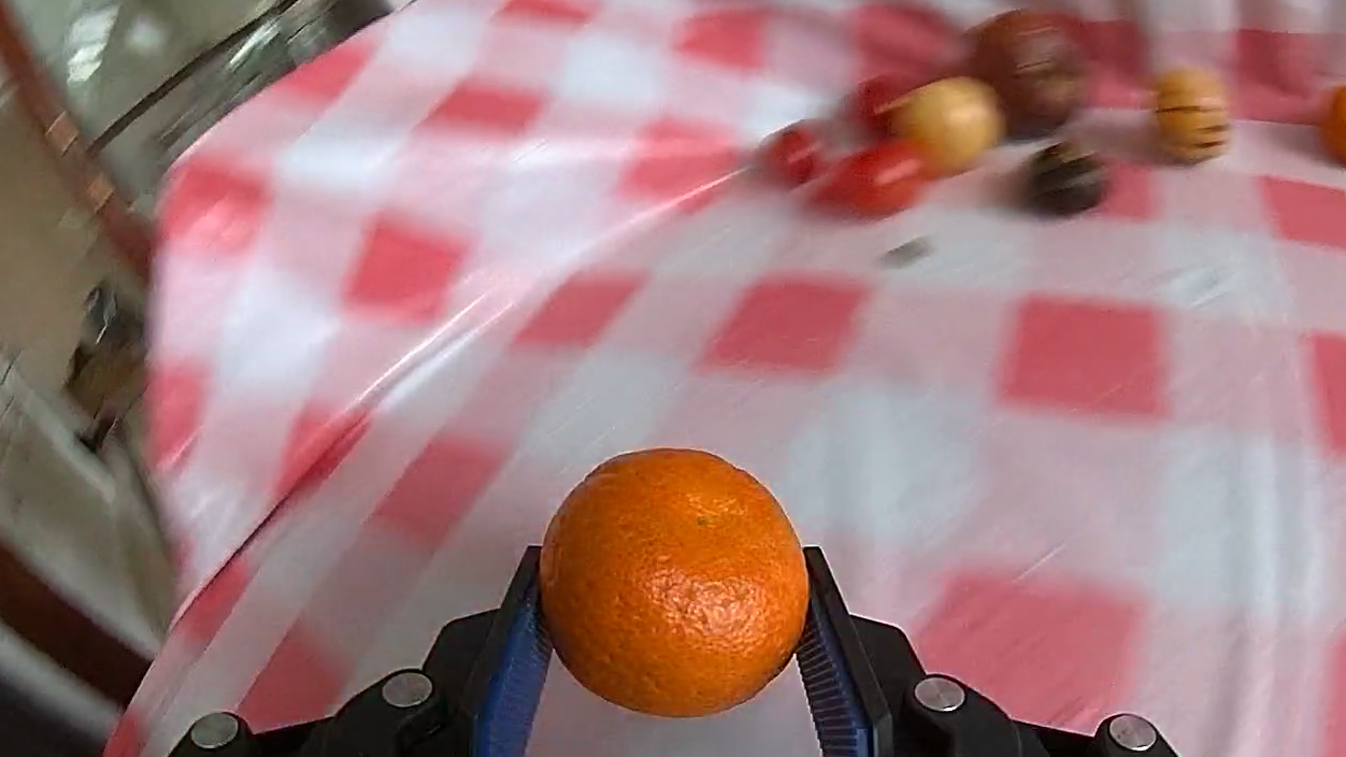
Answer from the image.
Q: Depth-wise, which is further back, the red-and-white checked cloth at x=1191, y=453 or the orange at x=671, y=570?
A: The red-and-white checked cloth.
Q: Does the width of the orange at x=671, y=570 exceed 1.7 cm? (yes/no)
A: Yes.
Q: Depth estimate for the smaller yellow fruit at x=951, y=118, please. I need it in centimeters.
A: 25.7 cm.
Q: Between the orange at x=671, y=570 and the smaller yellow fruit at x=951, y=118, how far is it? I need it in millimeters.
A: 255 mm.
